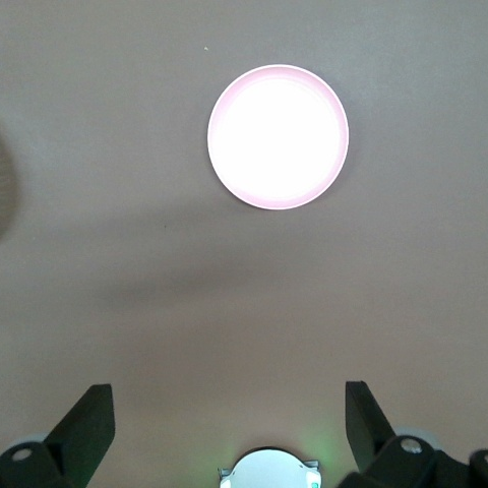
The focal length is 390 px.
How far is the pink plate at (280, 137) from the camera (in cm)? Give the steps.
Actual span ≈ 20.0 cm
Edges: (278, 64), (278, 209)
Span in pixels = 209 − 64 = 145 px
Depth = focal length × actual span ÷ span in pixels = 390 × 20.0 ÷ 145 = 53.8 cm
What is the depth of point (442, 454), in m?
0.105
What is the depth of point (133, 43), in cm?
54.3
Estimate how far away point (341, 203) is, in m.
0.594
